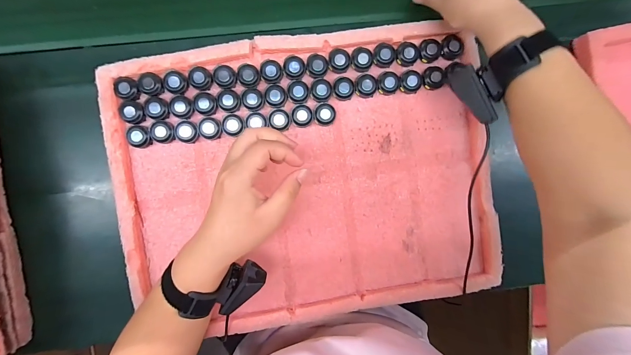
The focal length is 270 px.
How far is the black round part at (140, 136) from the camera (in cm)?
35.0
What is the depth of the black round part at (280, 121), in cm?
36.4
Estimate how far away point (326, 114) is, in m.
0.361
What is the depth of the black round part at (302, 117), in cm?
36.6
